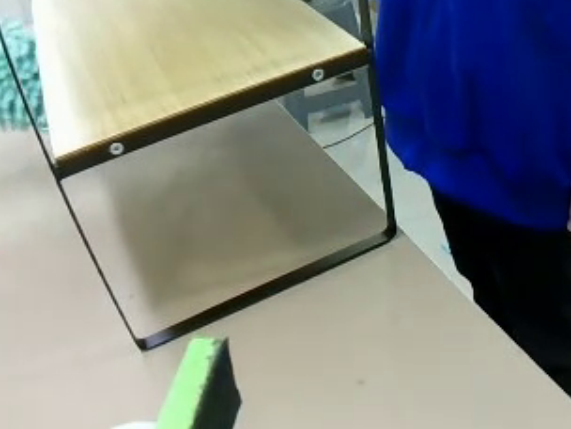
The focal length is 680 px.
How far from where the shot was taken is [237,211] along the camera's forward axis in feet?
1.885

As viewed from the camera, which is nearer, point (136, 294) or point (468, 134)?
point (136, 294)

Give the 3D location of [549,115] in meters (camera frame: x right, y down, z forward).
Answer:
(0.244, -0.090, 0.591)

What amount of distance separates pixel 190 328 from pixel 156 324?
0.095 ft

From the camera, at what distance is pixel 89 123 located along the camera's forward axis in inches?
15.68

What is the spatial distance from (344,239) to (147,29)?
22.2cm

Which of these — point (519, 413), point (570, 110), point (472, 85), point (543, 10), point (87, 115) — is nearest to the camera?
point (519, 413)

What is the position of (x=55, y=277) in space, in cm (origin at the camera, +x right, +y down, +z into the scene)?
(-19.4, 5.5, 54.8)

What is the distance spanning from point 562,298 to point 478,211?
0.164m

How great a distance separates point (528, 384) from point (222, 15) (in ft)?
1.105

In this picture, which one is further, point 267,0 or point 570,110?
point 570,110

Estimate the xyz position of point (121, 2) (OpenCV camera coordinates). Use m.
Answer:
(-0.147, -0.179, 0.559)

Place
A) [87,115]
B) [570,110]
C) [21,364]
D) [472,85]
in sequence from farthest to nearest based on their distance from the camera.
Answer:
1. [472,85]
2. [570,110]
3. [21,364]
4. [87,115]

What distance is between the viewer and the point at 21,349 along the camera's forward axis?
49.1cm

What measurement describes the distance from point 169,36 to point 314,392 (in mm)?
268

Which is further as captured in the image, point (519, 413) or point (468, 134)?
point (468, 134)

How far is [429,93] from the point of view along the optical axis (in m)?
0.697

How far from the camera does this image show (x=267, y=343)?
0.455 meters

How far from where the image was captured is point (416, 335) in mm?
435

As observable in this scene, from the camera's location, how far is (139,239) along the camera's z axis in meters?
0.568

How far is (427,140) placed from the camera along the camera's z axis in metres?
0.741

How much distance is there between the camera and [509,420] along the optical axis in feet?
1.212

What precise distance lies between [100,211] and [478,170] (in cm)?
38.6
